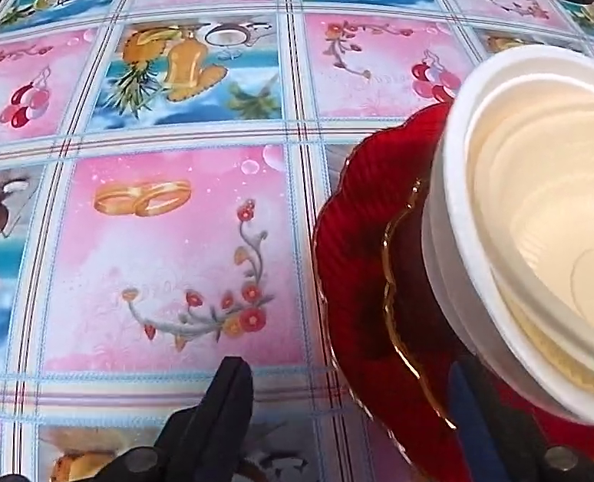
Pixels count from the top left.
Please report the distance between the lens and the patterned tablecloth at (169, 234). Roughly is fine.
23 cm
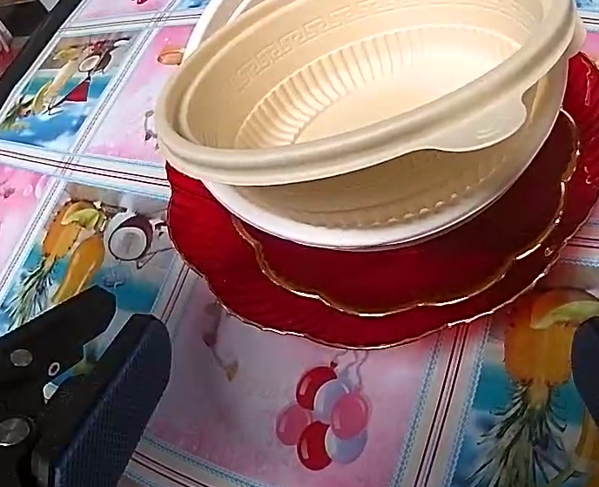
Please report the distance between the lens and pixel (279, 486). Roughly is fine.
21 cm
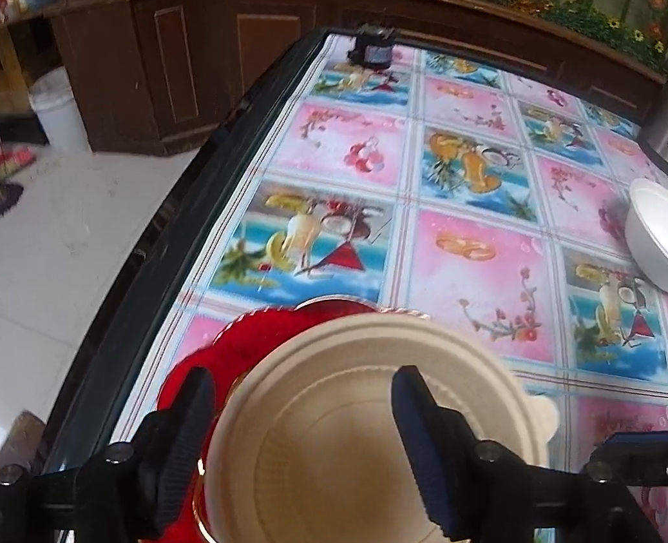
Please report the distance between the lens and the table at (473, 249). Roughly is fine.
33 cm
